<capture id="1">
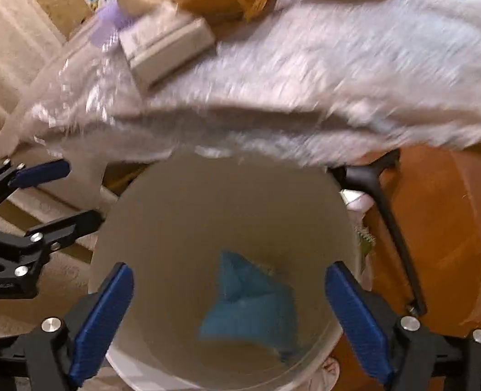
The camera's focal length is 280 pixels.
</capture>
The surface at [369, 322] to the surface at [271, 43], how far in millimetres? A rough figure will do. Roughly 136mm in a straight line.
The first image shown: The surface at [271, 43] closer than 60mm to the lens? Nope.
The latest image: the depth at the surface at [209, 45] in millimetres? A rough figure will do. The camera is 153mm from the surface at [209, 45].
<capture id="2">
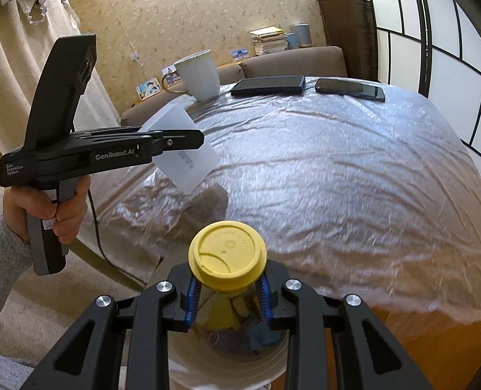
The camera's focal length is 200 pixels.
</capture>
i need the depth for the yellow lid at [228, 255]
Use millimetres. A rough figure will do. Depth: 83mm.
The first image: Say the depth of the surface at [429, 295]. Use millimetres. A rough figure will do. It's roughly 704mm from the lens.
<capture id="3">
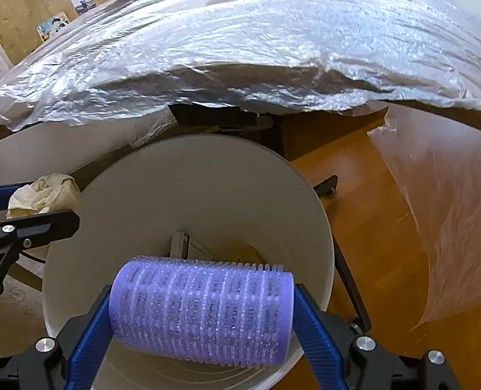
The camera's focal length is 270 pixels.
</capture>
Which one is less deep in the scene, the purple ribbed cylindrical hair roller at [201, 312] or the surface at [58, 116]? The purple ribbed cylindrical hair roller at [201, 312] sits closer.
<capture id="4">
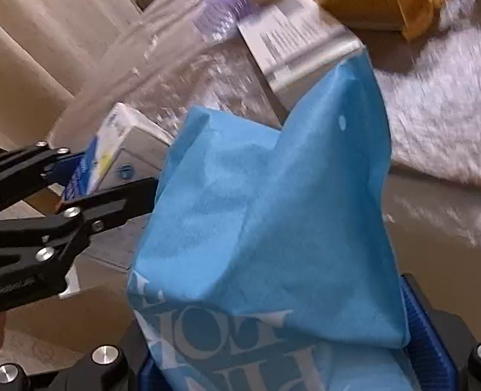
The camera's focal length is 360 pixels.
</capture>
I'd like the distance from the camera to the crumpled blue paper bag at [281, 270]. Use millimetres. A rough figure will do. I'd estimate 72mm.
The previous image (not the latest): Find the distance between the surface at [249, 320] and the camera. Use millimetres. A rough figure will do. Maybe 85mm.
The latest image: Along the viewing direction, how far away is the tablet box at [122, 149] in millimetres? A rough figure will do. The camera is 170mm from the tablet box at [122, 149].
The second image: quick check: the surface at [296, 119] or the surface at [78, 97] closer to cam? Looks like the surface at [78, 97].
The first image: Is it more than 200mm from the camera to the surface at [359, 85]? Nope.
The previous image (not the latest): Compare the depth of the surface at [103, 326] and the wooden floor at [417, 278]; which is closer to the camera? The surface at [103, 326] is closest.
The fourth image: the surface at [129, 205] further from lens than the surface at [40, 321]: Nope.
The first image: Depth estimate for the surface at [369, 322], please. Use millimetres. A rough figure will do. About 73mm from the camera.
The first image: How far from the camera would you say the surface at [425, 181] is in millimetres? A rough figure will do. Looks like 877mm.
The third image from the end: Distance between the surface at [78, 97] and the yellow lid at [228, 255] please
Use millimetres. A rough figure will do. ~167mm
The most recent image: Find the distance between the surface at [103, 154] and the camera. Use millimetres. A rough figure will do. Its depth is about 176mm.
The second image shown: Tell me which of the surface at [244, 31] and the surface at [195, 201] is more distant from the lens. The surface at [244, 31].
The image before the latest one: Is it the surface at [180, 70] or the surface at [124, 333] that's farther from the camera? The surface at [180, 70] is further.
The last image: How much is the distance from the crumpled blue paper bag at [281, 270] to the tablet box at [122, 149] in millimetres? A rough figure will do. About 124mm apart.
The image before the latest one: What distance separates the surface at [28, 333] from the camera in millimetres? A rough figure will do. Close to 402mm.
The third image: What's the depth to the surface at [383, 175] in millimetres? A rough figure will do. The surface at [383, 175] sits about 1080mm away.
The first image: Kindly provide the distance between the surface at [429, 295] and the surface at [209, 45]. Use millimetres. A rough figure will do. I'd say 926mm.
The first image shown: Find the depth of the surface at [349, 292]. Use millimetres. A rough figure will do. Roughly 89mm from the viewpoint.
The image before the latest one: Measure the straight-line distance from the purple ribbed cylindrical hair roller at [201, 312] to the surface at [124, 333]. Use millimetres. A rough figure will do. 35mm or so.
